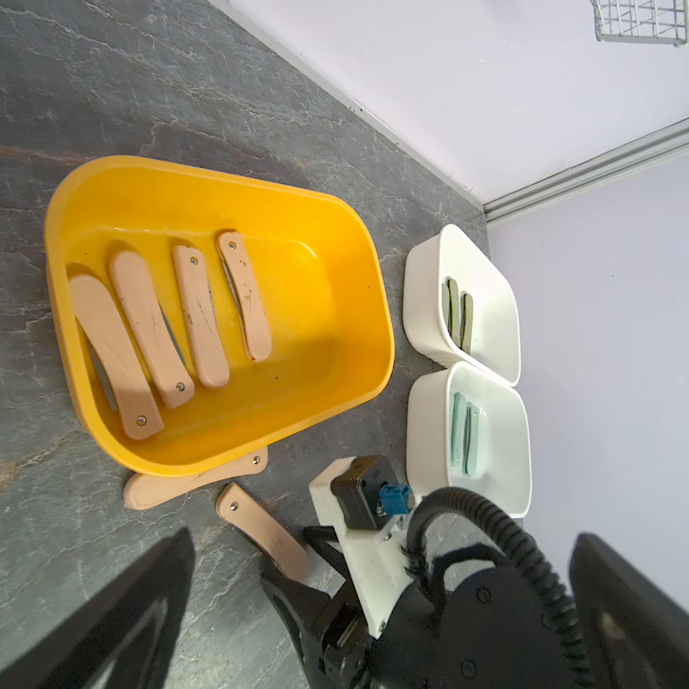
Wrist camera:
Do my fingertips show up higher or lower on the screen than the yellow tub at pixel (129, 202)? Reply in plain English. In the 2D image, the fingertips appear lower than the yellow tub at pixel (129, 202).
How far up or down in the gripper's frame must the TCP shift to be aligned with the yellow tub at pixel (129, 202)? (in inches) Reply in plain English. The up/down move of the end effector in its own frame that lines it up with the yellow tub at pixel (129, 202) is 2.0 inches up.
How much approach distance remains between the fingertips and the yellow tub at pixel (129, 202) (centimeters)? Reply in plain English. The yellow tub at pixel (129, 202) lies ahead of the gripper tips, along the gripper axis, by 18.4 centimeters.
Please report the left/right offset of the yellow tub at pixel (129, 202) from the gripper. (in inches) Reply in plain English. Relative to the jaws, the side-to-side position of the yellow tub at pixel (129, 202) is 5.7 inches to the left.
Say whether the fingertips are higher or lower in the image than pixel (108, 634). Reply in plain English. The fingertips are higher in the image.
